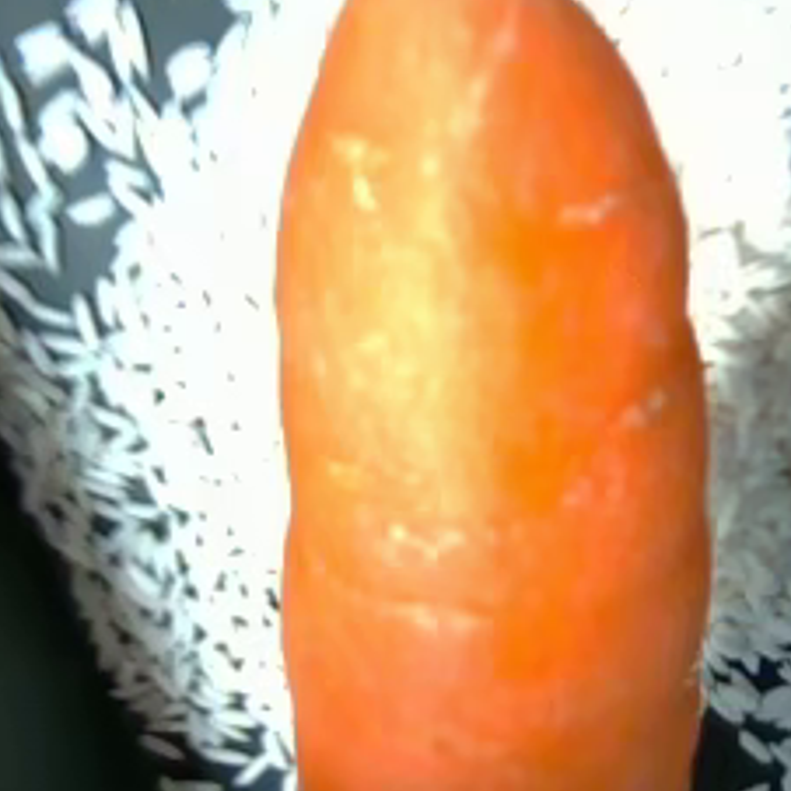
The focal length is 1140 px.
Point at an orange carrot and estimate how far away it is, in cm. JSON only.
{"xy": [498, 554], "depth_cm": 6.2}
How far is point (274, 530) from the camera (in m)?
0.15
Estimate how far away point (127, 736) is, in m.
0.17
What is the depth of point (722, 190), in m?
0.14
